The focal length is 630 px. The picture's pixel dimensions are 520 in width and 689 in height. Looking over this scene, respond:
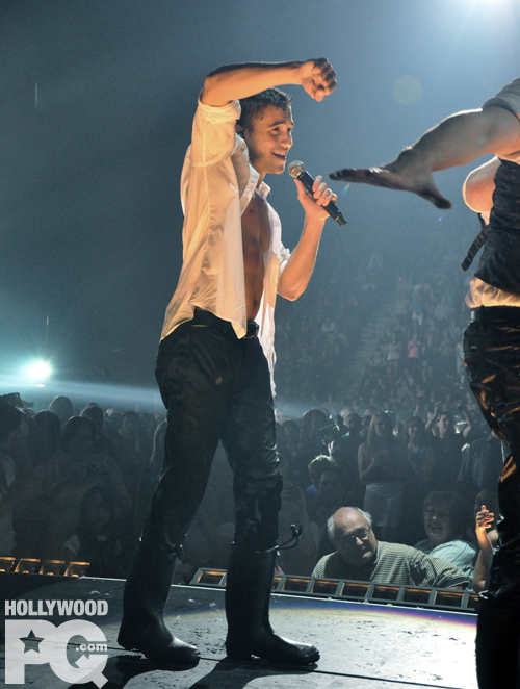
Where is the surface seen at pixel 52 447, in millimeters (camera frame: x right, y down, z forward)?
(-1335, 659, 4074)

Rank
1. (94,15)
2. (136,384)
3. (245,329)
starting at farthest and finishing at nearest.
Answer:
(136,384)
(94,15)
(245,329)

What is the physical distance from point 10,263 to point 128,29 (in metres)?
2.89

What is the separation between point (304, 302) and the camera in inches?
402

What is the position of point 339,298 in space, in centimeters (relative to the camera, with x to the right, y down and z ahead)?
(131, -76, 1040)

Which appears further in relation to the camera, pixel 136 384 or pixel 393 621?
pixel 136 384

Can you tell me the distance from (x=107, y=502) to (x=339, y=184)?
7.60 m

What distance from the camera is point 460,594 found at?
1919mm

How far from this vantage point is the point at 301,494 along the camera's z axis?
3434 millimetres

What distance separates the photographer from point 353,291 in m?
10.5

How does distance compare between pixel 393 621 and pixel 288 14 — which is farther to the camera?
pixel 288 14

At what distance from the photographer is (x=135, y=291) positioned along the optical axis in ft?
29.3

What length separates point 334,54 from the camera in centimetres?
837

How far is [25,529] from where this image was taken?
3281mm

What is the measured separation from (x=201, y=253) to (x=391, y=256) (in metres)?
9.96

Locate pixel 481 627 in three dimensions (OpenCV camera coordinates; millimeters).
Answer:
(361, 461, 1033)

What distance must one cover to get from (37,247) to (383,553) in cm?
591

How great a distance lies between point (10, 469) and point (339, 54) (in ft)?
23.2

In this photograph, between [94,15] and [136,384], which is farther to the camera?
[136,384]

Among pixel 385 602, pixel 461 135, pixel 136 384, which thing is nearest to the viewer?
pixel 461 135

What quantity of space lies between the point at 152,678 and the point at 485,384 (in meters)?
0.88

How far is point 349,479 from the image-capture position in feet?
12.8

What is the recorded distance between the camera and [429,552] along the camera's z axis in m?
3.21
